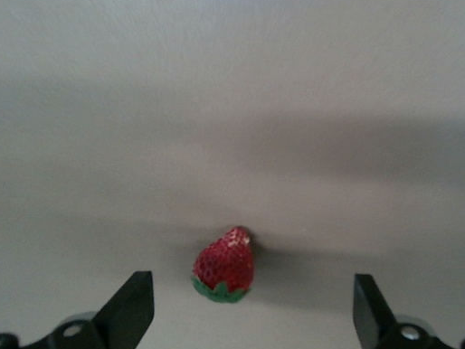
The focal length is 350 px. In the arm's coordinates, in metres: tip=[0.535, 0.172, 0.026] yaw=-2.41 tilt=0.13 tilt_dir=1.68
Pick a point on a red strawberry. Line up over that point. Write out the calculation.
Red strawberry: at (222, 277)
Spot straight below the gripper: (264, 246)
Error right in the image ≈ -0.019 m
Error up in the image ≈ -0.005 m
Image right, in the arm's axes = (cos(yaw), sin(yaw)) = (cos(-2.41), sin(-2.41)) = (-0.744, -0.668)
Image up, in the arm's axes = (-sin(yaw), cos(yaw)) = (0.668, -0.744)
Move = error right × image right + error up × image up = -0.019 × (-0.744, -0.668) + (-0.005) × (0.668, -0.744) = (0.011, 0.016) m
Target = tip + move = (0.535, 0.172) + (0.011, 0.016) = (0.546, 0.188) m
Length of the move = √(0.011² + 0.016²) = 0.019 m
Already lined up (within 0.02 m)? 0.019 < 0.02, so yes
